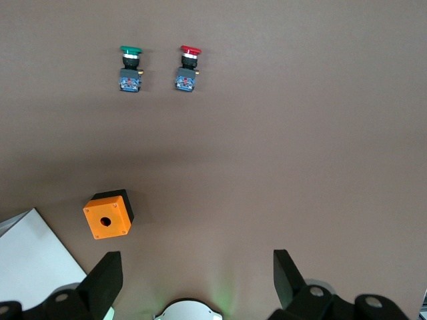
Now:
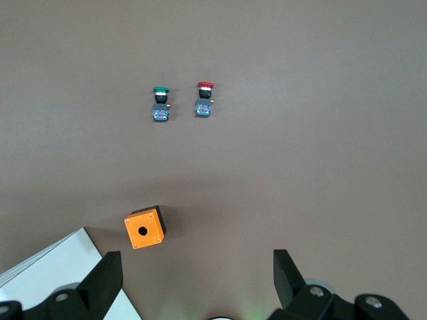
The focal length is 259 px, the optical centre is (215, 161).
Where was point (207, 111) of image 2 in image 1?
[190, 86]
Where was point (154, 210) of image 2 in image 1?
[119, 197]
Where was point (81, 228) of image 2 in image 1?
[32, 208]
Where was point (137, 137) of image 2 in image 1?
[99, 107]
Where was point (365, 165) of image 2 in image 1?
[362, 163]
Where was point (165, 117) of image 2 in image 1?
[135, 88]
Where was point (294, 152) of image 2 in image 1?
[288, 143]
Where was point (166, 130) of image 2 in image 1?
[136, 103]
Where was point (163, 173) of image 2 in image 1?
[131, 153]
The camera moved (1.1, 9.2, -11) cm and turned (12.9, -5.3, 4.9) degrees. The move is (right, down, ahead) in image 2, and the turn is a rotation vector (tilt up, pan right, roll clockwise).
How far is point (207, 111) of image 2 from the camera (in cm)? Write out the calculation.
Match in image 1: (190, 86)
Lens distortion: small
With the camera's turn undone = (190, 86) rotated by (-12.9, 5.3, -4.9) degrees = (211, 148)
Disparity in y = 148 − 111 = 37 px
Pixels from centre = 148 − 161 = -13 px
Depth = (focal length × move down − pixels from centre × move ahead) / disparity = (259 × 9.2 − (-13) × (-11)) / 37 = (2382.8 − 143) / 37 = 2239.8 / 37 = 60.5 cm
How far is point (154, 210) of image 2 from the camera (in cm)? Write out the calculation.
Match in image 1: (119, 197)
Lens distortion: small
With the camera's turn undone = (119, 197) rotated by (-12.9, 5.3, -4.9) degrees = (147, 265)
Disparity in y = 265 − 210 = 55 px
Pixels from centre = 265 − 161 = 104 px
Depth = (focal length × move down − pixels from centre × move ahead) / disparity = (259 × 9.2 − 104 × (-11)) / 55 = (2382.8 − (-1144)) / 55 = 3526.8 / 55 = 64.1 cm
